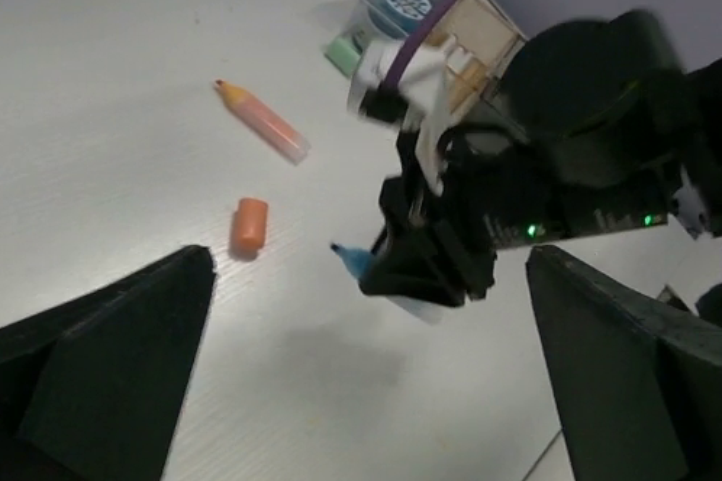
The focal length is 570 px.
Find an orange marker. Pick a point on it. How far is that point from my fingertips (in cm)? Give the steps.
Where the fingertips would meet: pixel (367, 255), depth ≈ 14.9 cm
Orange marker: pixel (238, 99), depth ≈ 50.2 cm
Ahead = object depth - fingertip depth = 50.2 - 14.9 = 35.3 cm
Right of the fingertips ≈ -12.8 cm
Down from the fingertips ≈ -10.0 cm
Straight-line distance = sqrt(ahead^2 + right^2 + down^2) = sqrt(35.3^2 + (-12.8)^2 + (-10.0)^2) = 38.9 cm
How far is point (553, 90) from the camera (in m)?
0.234
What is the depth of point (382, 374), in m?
0.440
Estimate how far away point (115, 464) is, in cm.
10.1
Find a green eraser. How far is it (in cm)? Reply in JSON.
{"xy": [342, 51], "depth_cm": 59.4}
